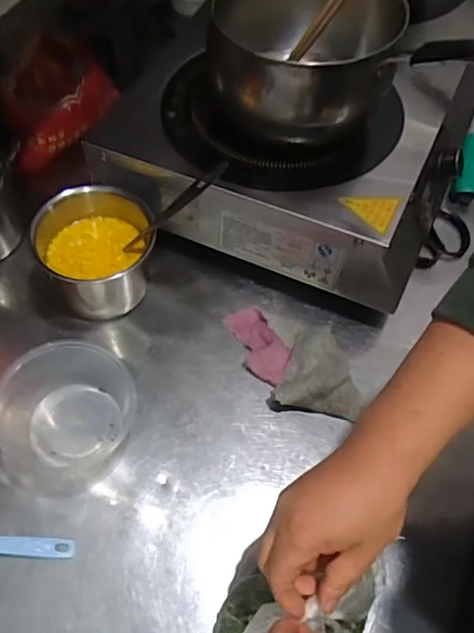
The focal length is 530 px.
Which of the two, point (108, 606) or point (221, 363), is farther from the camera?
point (221, 363)

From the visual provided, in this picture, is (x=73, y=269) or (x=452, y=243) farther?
(x=452, y=243)

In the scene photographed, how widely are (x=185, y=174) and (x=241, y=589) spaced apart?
0.42 m

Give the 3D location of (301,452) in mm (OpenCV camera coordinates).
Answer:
(66, 146, 556)

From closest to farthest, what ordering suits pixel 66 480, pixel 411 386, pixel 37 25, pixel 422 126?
pixel 411 386 → pixel 66 480 → pixel 37 25 → pixel 422 126

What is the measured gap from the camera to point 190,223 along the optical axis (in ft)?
2.15

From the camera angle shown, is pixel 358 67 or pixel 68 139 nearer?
pixel 358 67

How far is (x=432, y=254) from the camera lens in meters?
0.71

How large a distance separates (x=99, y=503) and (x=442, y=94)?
815 millimetres

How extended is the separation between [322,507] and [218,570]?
199mm

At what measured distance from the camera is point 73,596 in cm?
45.5

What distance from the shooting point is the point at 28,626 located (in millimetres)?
440

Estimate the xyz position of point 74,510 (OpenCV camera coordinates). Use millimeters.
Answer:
(-165, 196, 497)

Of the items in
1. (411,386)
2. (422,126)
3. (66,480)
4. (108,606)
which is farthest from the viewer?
(422,126)

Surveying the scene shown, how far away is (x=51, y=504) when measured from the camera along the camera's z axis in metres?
0.50

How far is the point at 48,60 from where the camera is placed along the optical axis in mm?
713

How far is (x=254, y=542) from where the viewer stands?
503 mm

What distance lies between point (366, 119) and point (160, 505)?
473 mm

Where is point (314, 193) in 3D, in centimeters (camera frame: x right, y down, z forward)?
(7.7, -12.4, 58.6)

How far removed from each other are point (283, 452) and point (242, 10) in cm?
49.8

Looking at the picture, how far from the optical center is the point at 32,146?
733 millimetres

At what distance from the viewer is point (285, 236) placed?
1.990 ft

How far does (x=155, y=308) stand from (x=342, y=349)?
0.23 m
